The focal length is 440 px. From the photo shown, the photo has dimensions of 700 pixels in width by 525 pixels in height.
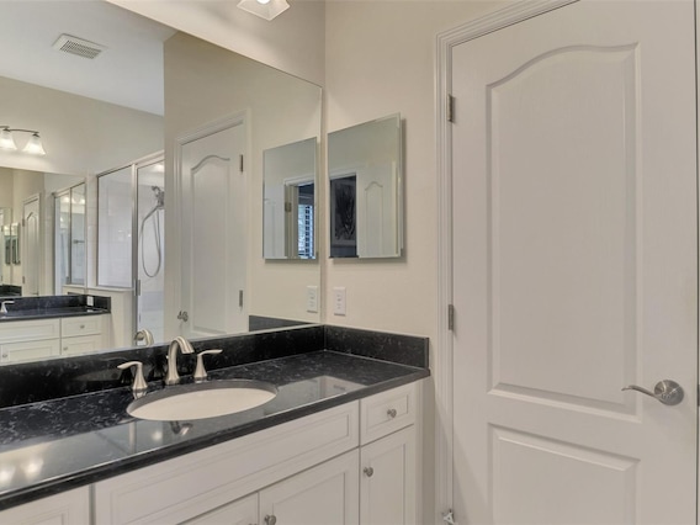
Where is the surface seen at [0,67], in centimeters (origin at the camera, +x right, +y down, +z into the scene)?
(-98, -55, 124)

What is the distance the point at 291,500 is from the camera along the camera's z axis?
120 centimetres

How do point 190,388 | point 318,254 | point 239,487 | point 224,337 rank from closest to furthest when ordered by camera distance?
point 239,487 < point 190,388 < point 224,337 < point 318,254

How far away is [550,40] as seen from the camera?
1.34 meters

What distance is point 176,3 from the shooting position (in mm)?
1535

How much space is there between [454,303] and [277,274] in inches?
31.9

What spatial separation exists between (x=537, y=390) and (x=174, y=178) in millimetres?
1458

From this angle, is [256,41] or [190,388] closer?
[190,388]

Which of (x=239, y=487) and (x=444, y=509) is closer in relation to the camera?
(x=239, y=487)

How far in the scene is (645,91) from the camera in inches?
46.4

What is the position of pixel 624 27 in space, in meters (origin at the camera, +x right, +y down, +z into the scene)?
(0.76, -0.65, 1.21)

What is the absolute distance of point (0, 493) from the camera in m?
0.76

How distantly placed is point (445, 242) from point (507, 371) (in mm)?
484

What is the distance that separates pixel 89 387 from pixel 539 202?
1.49 meters

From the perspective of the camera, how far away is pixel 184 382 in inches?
57.8

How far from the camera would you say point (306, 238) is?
2.03m

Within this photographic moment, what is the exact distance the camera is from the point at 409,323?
1.70 meters

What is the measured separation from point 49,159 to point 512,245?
4.79 ft

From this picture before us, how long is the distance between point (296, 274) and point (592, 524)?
4.59 feet

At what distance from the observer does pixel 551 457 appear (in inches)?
53.2

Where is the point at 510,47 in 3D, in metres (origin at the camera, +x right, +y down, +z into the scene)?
(0.52, -0.70, 1.42)

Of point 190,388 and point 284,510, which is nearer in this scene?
point 284,510

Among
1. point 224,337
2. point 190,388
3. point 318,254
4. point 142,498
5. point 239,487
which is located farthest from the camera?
point 318,254
